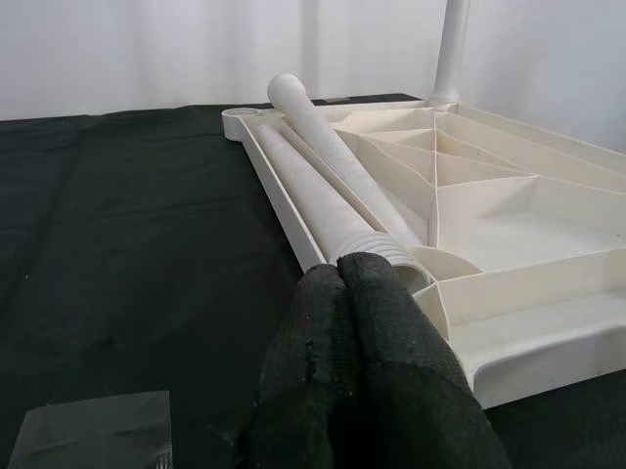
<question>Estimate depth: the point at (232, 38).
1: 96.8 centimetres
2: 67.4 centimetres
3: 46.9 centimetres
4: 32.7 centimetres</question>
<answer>2</answer>
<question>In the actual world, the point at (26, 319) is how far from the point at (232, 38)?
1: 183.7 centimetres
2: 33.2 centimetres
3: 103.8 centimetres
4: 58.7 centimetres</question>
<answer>4</answer>
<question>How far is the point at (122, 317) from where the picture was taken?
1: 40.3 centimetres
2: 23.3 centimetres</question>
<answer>2</answer>
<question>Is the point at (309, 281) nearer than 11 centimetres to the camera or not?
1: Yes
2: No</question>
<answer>1</answer>
